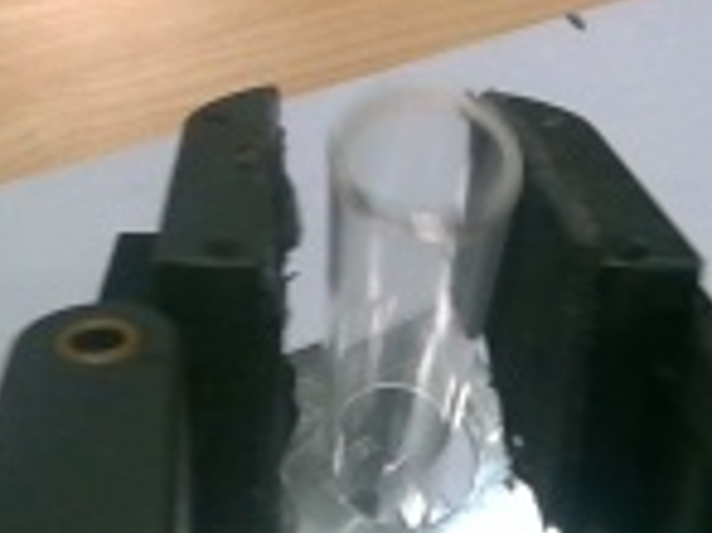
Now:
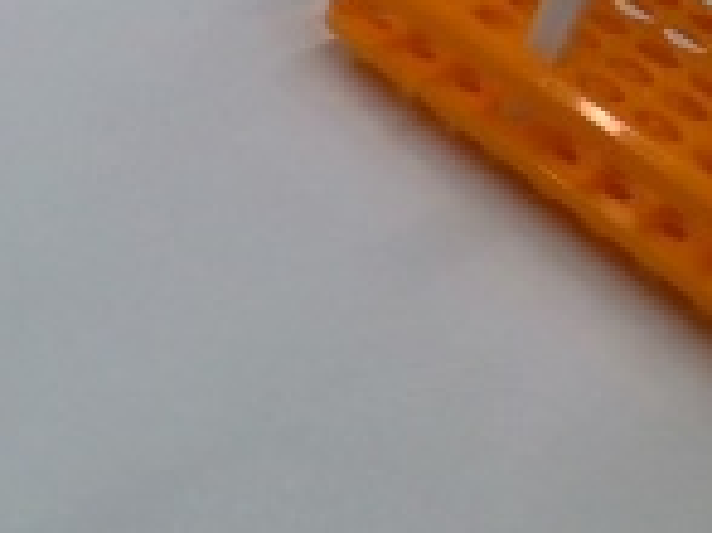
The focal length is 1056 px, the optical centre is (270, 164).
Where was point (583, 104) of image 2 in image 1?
out of view
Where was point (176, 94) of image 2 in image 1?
out of view
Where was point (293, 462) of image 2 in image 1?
out of view
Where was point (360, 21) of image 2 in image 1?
out of view
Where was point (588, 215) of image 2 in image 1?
out of view
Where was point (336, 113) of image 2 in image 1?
out of view
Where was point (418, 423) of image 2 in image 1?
out of view
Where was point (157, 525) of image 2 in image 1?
out of view
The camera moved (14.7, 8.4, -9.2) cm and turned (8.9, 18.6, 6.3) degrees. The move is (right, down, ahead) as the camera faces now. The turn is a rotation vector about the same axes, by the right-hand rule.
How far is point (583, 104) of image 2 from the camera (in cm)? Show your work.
Match in image 1: out of view, so can't triangulate
Depth by eye ≈ 34.5 cm
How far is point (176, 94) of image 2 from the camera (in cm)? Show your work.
Match in image 1: out of view, so can't triangulate
Depth by eye ≈ 37.4 cm
